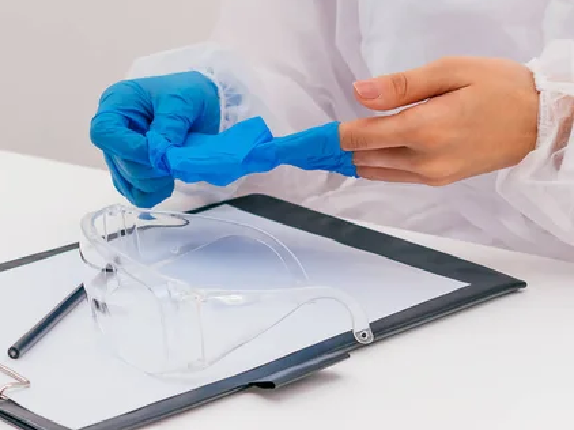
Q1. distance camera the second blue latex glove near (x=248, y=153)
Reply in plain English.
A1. It's roughly 104.8 centimeters from the lens.

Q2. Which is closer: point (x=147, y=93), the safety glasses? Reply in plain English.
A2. That's the safety glasses.

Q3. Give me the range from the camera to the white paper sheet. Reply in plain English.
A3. Around 89.9 centimeters.

